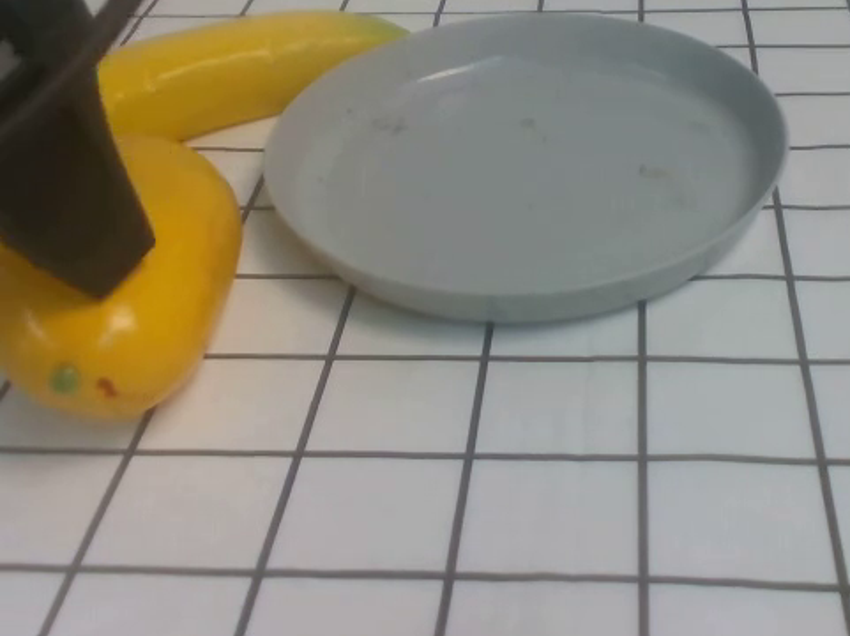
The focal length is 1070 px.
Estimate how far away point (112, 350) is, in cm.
27.9
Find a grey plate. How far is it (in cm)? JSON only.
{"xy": [532, 163], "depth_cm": 41.3}
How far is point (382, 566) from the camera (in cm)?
27.8
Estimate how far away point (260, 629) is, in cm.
26.5
